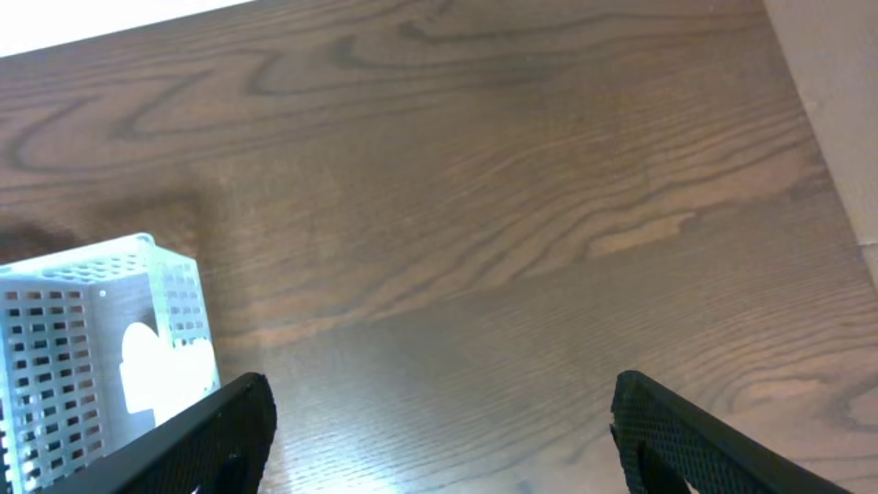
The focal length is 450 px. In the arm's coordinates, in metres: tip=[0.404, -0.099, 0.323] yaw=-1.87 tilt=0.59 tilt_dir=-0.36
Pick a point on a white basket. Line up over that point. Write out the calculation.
White basket: at (107, 286)
Spot straight below the gripper: (422, 338)
Offset right in the picture ≈ -0.295 m
Offset up in the picture ≈ 0.048 m
Picture right, in the arm's axes = (cos(yaw), sin(yaw)) = (cos(-1.87), sin(-1.87)) = (-0.295, -0.956)
Picture up, in the arm's axes = (-sin(yaw), cos(yaw)) = (0.956, -0.295)
Move = offset right * picture right + offset up * picture up = -0.295 * (-0.295, -0.956) + 0.048 * (0.956, -0.295) = (0.133, 0.268) m
Target = tip + move = (0.404, -0.099) + (0.133, 0.268) = (0.537, 0.169) m
Distance to move = sqrt(0.133^2 + 0.268^2) = 0.299 m
Lined up already (within 0.02 m)? 0.299 >= 0.02, so no
